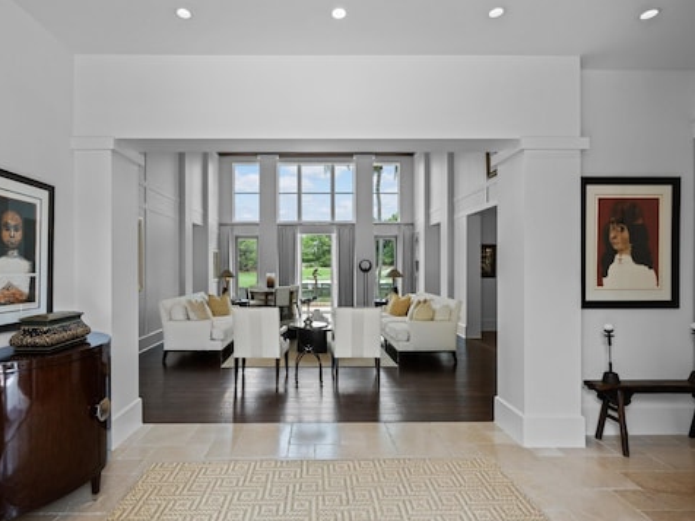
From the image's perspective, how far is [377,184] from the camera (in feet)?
41.1

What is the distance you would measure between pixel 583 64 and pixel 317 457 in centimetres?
356

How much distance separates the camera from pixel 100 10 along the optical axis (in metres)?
2.77

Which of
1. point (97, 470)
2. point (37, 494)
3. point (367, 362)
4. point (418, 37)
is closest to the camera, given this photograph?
point (37, 494)

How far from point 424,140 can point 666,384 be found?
252 cm

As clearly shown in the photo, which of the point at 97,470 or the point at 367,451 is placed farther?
the point at 367,451

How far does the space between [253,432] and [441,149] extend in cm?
274

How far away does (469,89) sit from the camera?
3.56 meters

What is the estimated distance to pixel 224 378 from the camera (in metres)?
5.30

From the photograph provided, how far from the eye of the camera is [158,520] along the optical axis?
2.35m

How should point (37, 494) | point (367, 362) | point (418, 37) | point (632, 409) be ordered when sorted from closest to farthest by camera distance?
point (37, 494), point (418, 37), point (632, 409), point (367, 362)

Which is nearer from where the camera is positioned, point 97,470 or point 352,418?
point 97,470

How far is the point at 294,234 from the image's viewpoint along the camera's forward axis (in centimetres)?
1224

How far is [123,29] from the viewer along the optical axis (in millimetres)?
2993

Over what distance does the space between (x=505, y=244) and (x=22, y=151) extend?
3.53 m

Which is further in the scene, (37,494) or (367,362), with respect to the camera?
(367,362)

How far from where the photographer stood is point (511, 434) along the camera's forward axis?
3.72 meters

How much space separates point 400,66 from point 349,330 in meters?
2.92

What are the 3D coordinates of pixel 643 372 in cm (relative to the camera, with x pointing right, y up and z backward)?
(232, -89, -381)

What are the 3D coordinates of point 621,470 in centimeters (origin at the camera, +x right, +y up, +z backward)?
(181, -140, -317)

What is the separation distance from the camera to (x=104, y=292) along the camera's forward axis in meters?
3.27

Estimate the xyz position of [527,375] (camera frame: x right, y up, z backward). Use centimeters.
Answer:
(135, -87, -356)

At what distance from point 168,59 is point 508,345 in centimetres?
345
